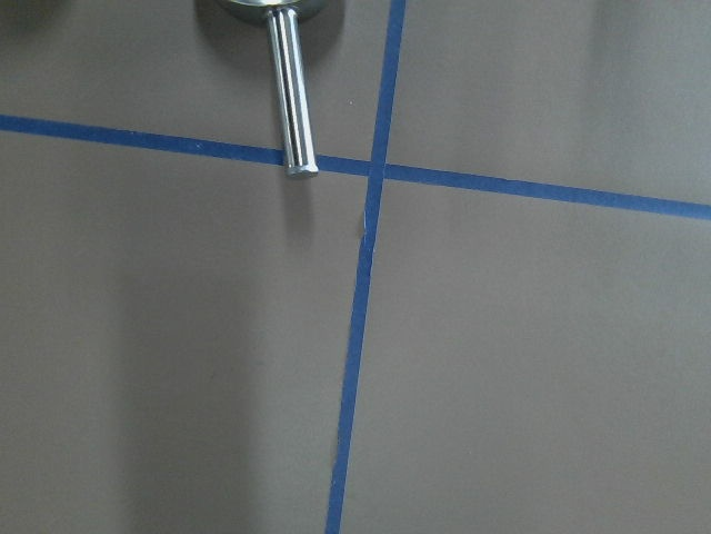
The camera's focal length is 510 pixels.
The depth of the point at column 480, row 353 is 35.5 cm.
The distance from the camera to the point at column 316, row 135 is 34.1 cm.
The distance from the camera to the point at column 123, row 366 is 34.1 cm.
